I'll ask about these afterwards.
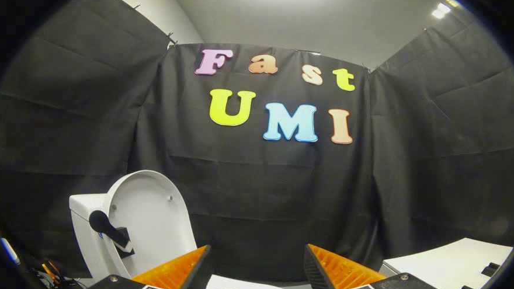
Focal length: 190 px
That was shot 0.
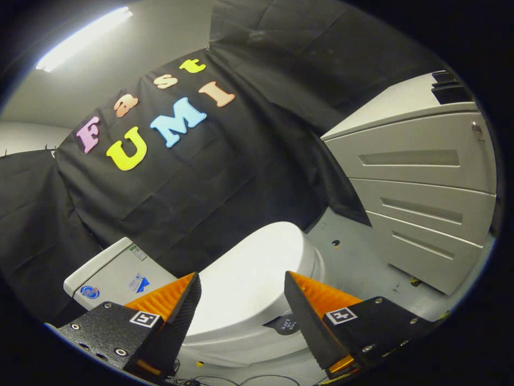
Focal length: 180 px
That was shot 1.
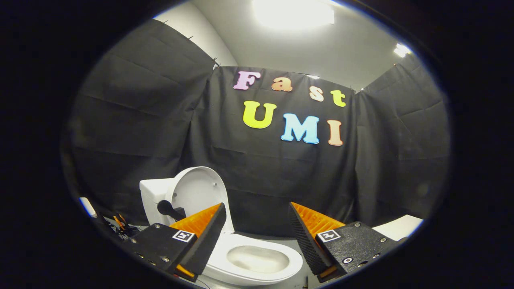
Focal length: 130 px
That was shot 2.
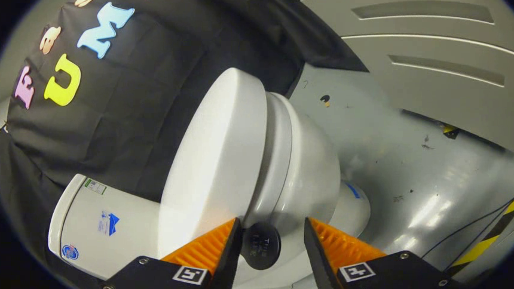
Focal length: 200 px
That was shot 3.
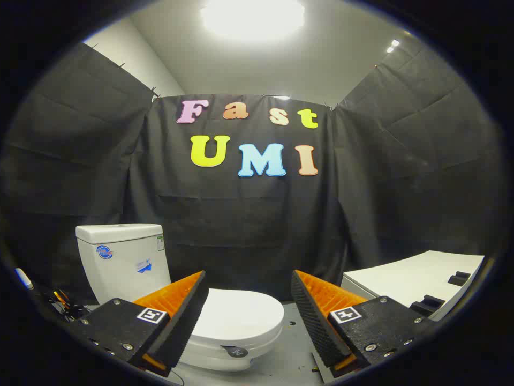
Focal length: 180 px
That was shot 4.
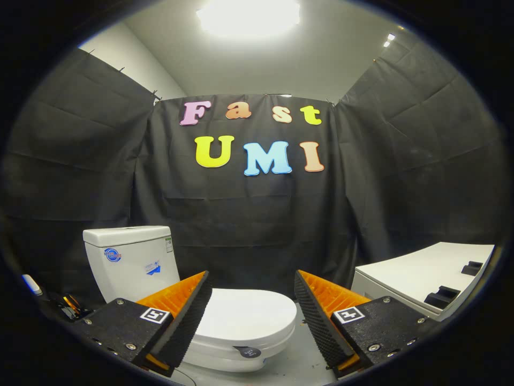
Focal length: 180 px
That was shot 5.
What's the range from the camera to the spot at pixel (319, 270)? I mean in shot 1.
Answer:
Approx. 0.27 m
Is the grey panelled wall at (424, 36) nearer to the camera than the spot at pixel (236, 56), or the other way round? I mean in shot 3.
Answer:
The grey panelled wall at (424, 36)
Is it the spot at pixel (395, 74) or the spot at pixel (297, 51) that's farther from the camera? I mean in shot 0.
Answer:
The spot at pixel (297, 51)
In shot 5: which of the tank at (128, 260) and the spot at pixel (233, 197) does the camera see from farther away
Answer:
The spot at pixel (233, 197)
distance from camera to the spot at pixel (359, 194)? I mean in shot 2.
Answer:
Approx. 0.82 m
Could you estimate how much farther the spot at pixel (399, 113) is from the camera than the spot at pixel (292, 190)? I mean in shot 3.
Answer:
Approx. 0.33 m
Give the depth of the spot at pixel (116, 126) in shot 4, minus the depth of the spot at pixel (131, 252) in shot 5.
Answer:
0.58 m
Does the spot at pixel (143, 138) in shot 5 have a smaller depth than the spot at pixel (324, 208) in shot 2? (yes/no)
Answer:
No
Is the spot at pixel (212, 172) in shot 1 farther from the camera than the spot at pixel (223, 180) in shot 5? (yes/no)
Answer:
No
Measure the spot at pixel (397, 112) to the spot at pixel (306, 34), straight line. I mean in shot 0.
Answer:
Approx. 2.57 m
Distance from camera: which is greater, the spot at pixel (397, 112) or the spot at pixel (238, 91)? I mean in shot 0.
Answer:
The spot at pixel (238, 91)
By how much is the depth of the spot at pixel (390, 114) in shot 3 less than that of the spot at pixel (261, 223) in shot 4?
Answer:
0.71 m
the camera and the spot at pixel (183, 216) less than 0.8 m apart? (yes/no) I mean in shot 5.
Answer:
No
